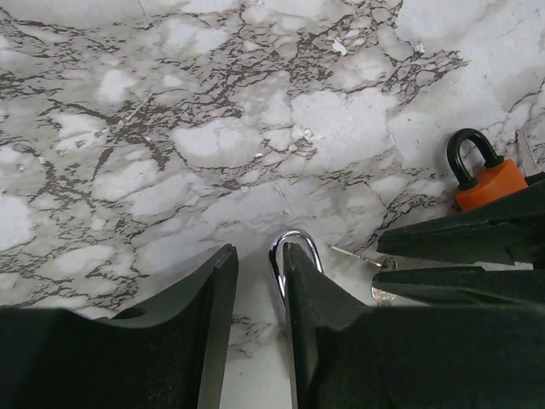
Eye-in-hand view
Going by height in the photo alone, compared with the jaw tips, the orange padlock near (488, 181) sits higher.
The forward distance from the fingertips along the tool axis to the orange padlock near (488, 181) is 5.0 cm.
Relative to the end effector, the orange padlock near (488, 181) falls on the right.
